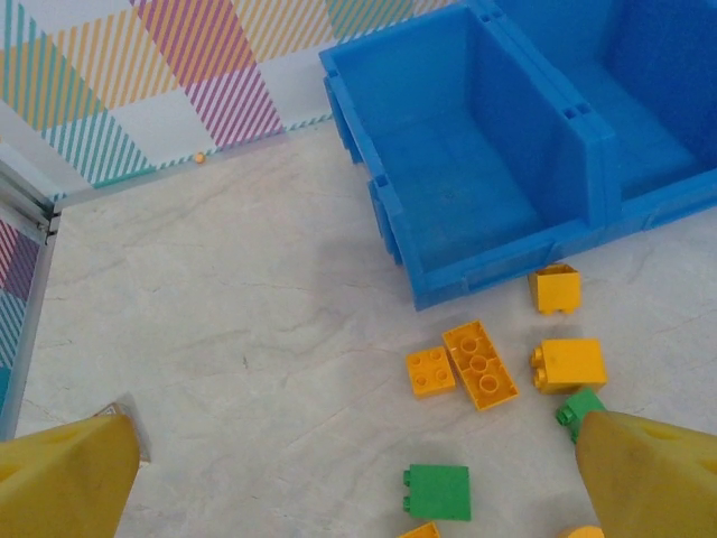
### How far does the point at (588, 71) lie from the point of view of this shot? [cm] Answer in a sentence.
The point at (588, 71) lies at roughly 46.6 centimetres from the camera.

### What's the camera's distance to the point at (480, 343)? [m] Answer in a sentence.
The distance between the lens and the point at (480, 343) is 0.340 metres.

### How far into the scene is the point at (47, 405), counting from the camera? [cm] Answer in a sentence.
From the viewpoint of this photo, the point at (47, 405) is 40.4 centimetres away.

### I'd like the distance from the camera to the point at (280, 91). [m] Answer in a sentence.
The point at (280, 91) sits 0.508 metres from the camera.

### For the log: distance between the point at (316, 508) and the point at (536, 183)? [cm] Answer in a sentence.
The straight-line distance between the point at (316, 508) and the point at (536, 183) is 31.3 centimetres.

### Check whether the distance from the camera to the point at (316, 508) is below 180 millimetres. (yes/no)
no

